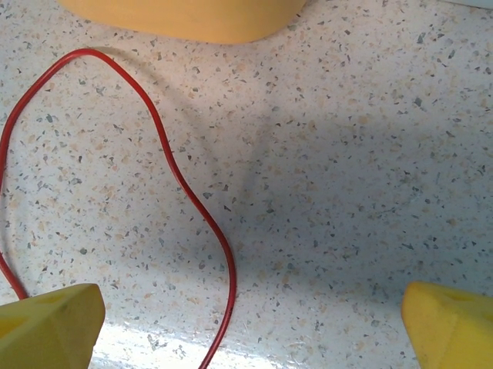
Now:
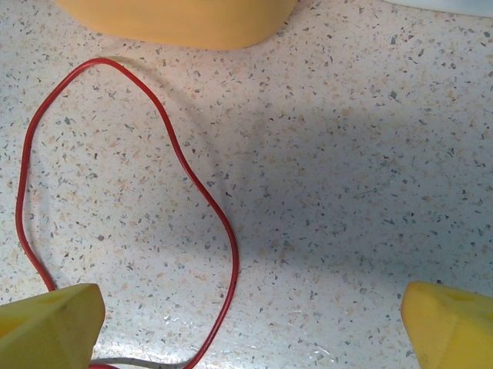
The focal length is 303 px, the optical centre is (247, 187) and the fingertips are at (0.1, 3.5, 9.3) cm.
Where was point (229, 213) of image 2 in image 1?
[227, 229]
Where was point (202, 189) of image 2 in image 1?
[197, 201]
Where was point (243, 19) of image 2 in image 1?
[250, 8]
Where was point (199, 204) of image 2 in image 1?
[193, 218]
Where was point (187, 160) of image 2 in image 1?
[180, 168]
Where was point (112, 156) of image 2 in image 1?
[98, 160]
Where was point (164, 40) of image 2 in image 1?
[160, 30]
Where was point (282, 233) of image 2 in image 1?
[286, 254]
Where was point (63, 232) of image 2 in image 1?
[42, 243]
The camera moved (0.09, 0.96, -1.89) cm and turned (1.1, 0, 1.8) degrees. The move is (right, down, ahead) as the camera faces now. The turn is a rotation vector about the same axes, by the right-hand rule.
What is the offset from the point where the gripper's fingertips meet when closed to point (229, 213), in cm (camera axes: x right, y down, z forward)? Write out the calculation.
Match in image 1: (227, 229)
Lens distortion: small
Without the rotation = (227, 229) rotated by (-1.1, 0, -1.8) degrees = (228, 236)
Shift in y = 236 - 213 = 23 px
Pixels from centre = 236 - 187 = 49 px
Depth = (focal length * move down - pixels from centre * move ahead) / shift = (303 * 0.96 - 49 * (-1.89)) / 23 = (290.88 - (-92.61)) / 23 = 383.49 / 23 = 16.7 cm
Right of the camera = (x - centre x) * depth / focal length = (229 - 247) * 16.7 / 303 = -1.0 cm
Down from the camera = (y - centre y) * depth / focal length = (213 - 187) * 16.7 / 303 = 1.4 cm
Offset = (right, down, depth) - fingertips = (-1.0, 1.4, 16.7) - (0.1, 3.5, 9.3) = (-1.1, -2.1, 7.4) cm
If I closed now, would that point be between the fingertips? no
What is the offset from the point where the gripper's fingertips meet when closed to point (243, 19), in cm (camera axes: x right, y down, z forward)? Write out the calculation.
Match in image 1: (250, 8)
Lens distortion: small
Without the rotation = (250, 8) rotated by (-1.1, 0, -1.8) degrees = (244, 16)
Shift in y = 16 - 19 = -3 px, too small to triangulate
Estimated depth: about 13.4 cm
Right of the camera = (x - centre x) * depth / focal length = (243 - 247) * 13.4 / 303 = -0.2 cm
Down from the camera = (y - centre y) * depth / focal length = (19 - 187) * 13.4 / 303 = -7.4 cm
Offset = (right, down, depth) - fingertips = (-0.2, -7.4, 13.4) - (0.1, 3.5, 9.3) = (-0.3, -10.9, 4.1) cm
If I closed now, would that point be between the fingertips? no
